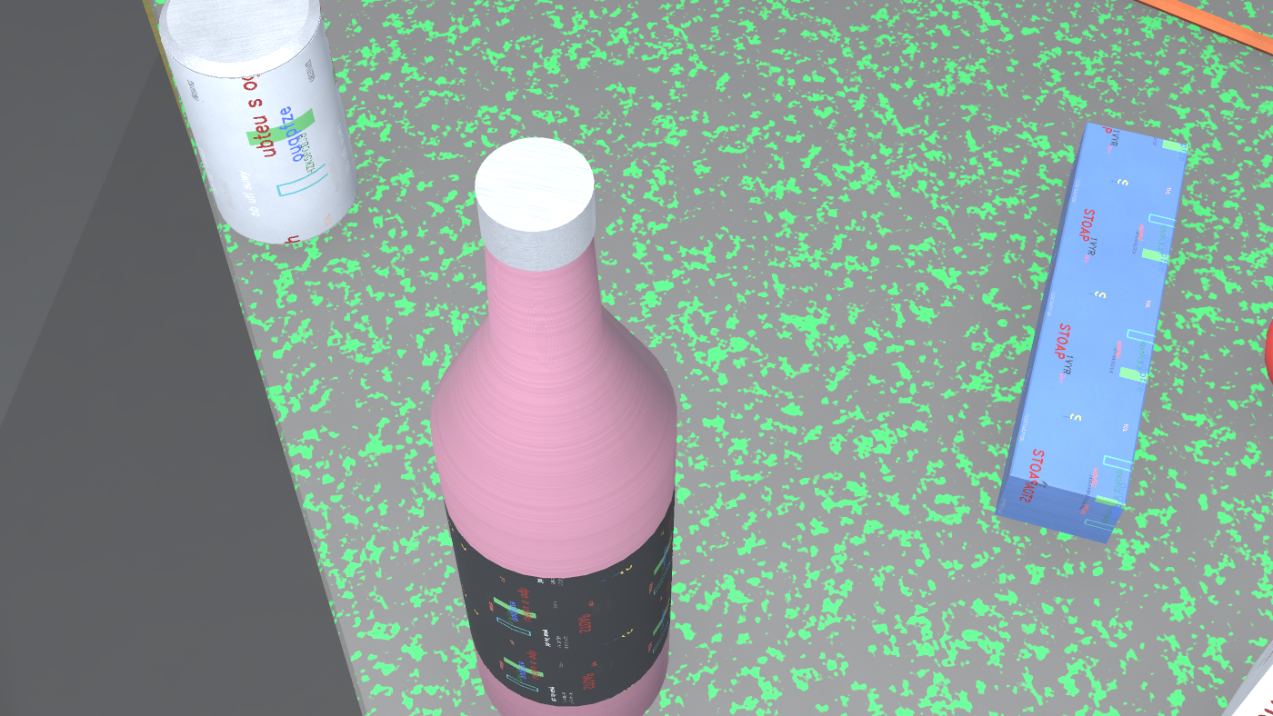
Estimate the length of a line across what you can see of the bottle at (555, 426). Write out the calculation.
True span ≈ 7.5 cm
Opposite edges: (430, 426), (676, 426)
Apparent span = 676 - 430 = 246 px
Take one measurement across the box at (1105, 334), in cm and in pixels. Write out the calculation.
True span ≈ 4.8 cm
Opposite edges: (1037, 320), (1153, 345)
Apparent span = √((1153 - 1037)² + (345 - 320)²) = 119 px
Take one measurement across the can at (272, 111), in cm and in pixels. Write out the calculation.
True span ≈ 6.4 cm
Opposite edges: (192, 130), (340, 97)
Apparent span = √((340 - 192)² + (130 - 97)²) = 152 px
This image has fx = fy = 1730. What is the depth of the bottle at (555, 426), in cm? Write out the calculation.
Depth = focal length × true span / apparent span = 1730 × 7.5 / 246 = 52.7 cm
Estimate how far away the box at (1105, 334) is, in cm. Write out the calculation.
Depth = focal length × true span / apparent span = 1730 × 4.8 / 119 = 69.8 cm
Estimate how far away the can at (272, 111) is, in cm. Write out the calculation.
Depth = focal length × true span / apparent span = 1730 × 6.4 / 152 = 72.8 cm
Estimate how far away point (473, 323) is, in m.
0.775
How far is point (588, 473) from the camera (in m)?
0.504
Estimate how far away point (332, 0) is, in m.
0.880
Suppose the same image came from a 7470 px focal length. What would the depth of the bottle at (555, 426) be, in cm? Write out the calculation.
Depth = focal length × true span / apparent span = 7470 × 7.5 / 246 = 227.7 cm
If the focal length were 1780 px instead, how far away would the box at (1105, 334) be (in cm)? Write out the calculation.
Depth = focal length × true span / apparent span = 1780 × 4.8 / 119 = 71.8 cm
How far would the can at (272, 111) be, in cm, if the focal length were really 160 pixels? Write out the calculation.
Depth = focal length × true span / apparent span = 160 × 6.4 / 152 = 6.7 cm
